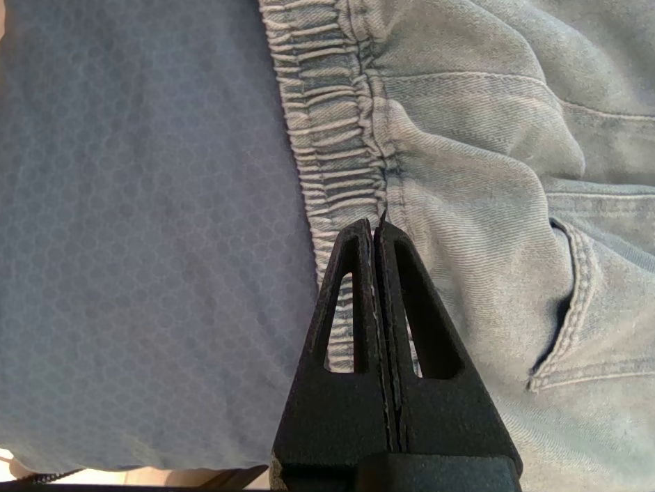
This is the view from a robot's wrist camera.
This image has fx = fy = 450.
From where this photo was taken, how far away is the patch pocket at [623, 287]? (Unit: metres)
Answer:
0.231m
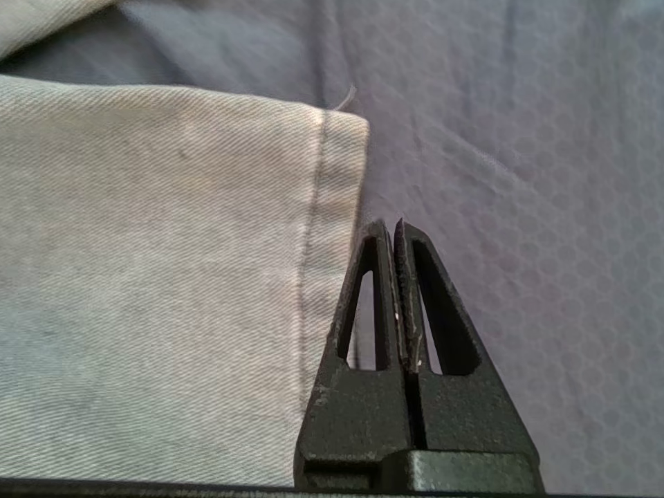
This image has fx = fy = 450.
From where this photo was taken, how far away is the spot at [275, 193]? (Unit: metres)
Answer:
0.163m
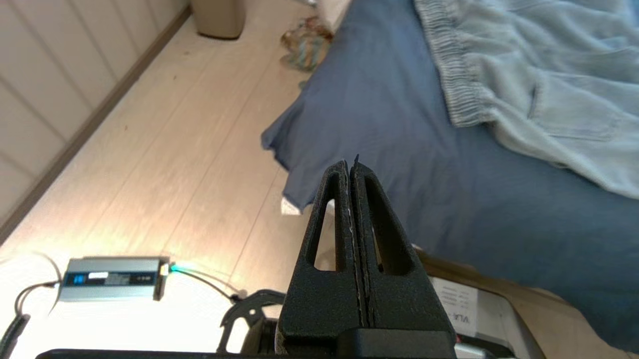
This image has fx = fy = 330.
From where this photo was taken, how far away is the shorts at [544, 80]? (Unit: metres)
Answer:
0.417m
